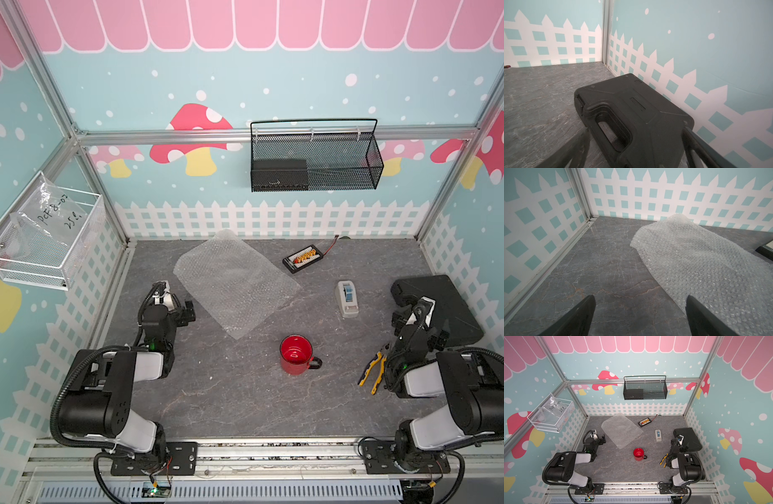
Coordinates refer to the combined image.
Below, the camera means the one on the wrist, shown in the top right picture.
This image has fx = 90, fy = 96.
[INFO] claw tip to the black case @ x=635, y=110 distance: 0.102 metres.
